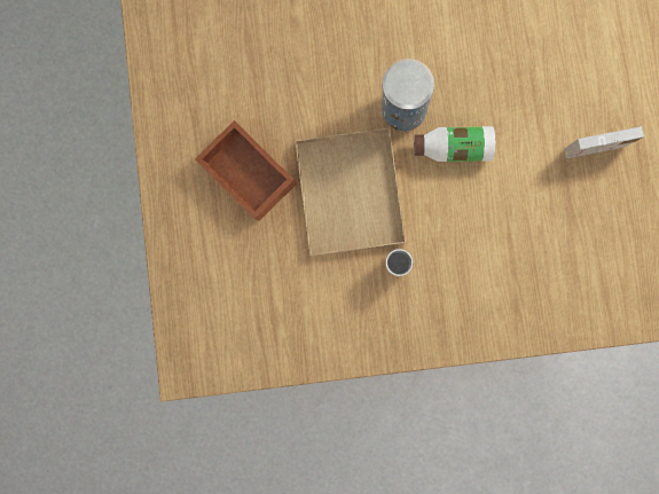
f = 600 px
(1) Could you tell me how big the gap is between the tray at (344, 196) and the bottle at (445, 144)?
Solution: 3 centimeters
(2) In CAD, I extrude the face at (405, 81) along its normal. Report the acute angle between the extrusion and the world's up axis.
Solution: 0 degrees
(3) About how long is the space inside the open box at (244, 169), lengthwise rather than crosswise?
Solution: 11 centimeters
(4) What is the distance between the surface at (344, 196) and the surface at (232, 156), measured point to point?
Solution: 17 centimeters
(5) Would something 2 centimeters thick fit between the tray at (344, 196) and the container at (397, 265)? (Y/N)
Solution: N
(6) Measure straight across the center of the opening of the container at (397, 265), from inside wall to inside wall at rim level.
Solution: 3 centimeters
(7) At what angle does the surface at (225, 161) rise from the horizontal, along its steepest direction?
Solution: 0 degrees
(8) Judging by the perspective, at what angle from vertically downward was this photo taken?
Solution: 6 degrees
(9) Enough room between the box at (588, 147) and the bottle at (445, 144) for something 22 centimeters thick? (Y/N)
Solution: N
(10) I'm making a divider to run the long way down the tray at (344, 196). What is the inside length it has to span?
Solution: 16 centimeters
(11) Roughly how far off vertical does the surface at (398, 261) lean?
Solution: 89 degrees
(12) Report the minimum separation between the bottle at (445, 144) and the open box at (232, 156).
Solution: 17 centimeters
